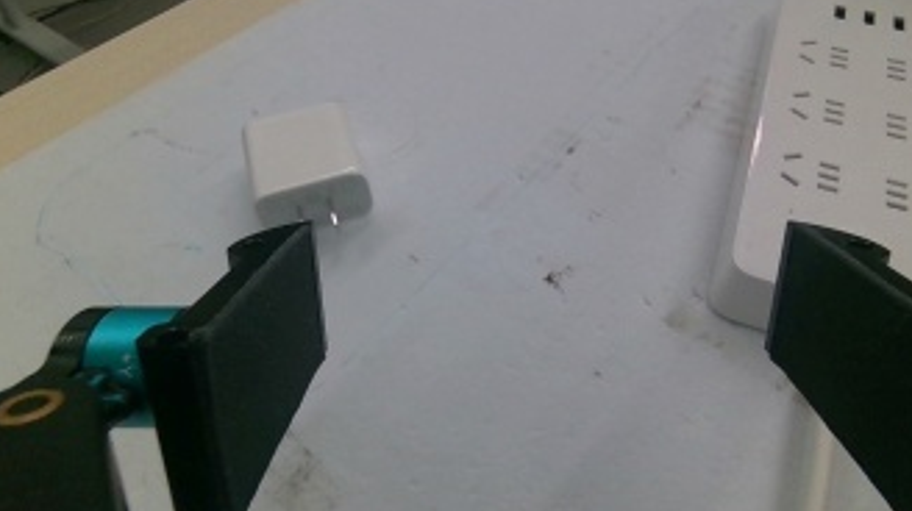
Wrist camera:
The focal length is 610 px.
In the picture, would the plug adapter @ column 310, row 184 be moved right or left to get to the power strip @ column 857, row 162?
Right.
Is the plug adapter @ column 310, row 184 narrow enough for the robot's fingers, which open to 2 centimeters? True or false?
False.
